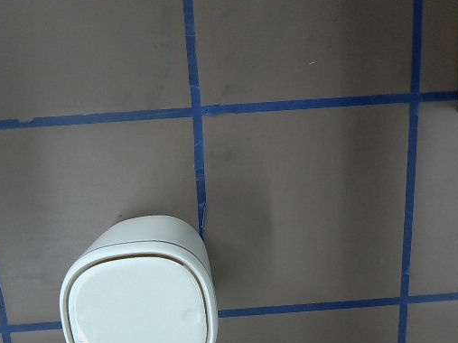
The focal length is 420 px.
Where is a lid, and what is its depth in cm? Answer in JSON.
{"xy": [135, 307], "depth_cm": 34.1}
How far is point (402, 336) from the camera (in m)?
0.513
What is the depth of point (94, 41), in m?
0.421
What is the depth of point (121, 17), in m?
0.417
